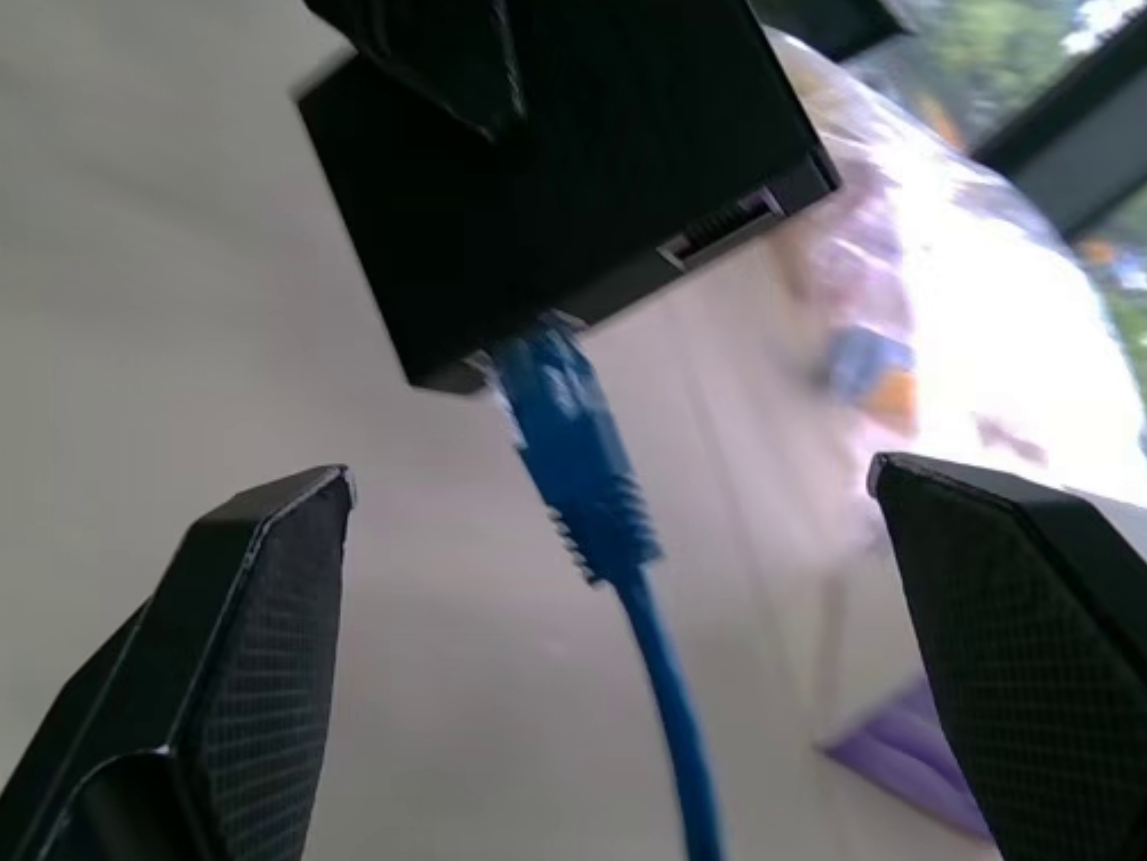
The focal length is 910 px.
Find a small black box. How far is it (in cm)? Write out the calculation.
Pixel: (666, 145)
Edge pixels: (348, 226), (750, 10)
Size in the image = sqrt((750 - 348)^2 + (226 - 10)^2) = 456 px
Actual size: about 6.6 cm
Depth = focal length * actual size / size in the image = 910 * 6.6 / 456 = 13.2 cm
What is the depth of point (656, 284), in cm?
13.0
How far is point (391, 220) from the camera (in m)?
0.138
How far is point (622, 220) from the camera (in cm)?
12.4
